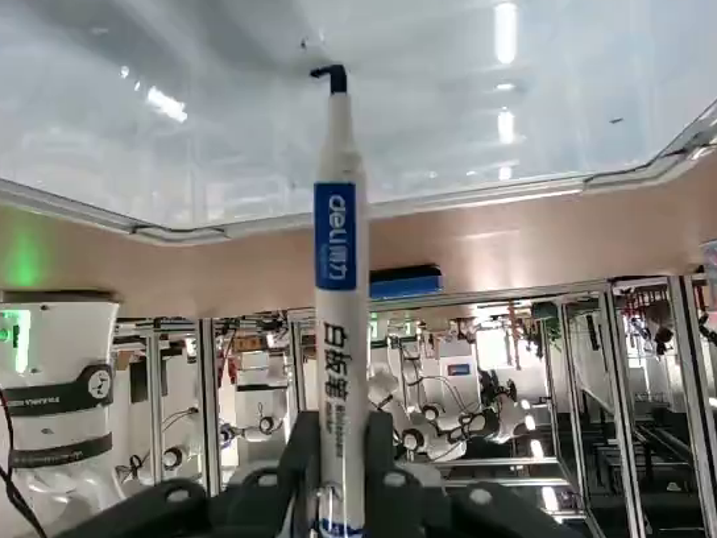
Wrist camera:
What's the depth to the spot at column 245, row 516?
The camera is 9.5 centimetres from the spot at column 245, row 516.

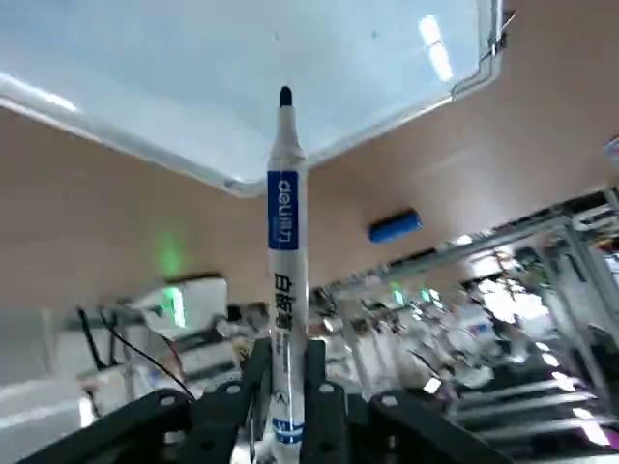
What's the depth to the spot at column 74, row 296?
The camera is 68.5 centimetres from the spot at column 74, row 296.

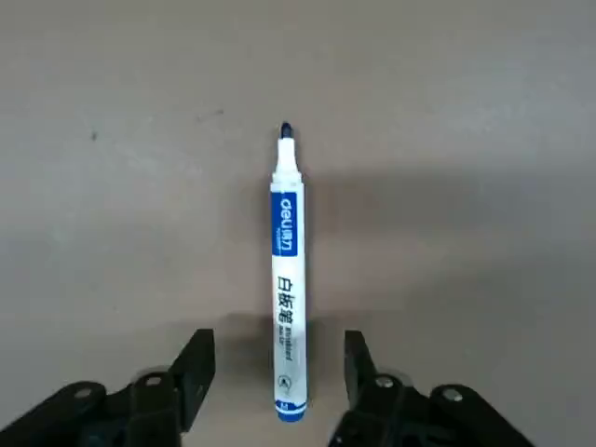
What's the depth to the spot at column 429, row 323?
The camera is 17.5 centimetres from the spot at column 429, row 323.

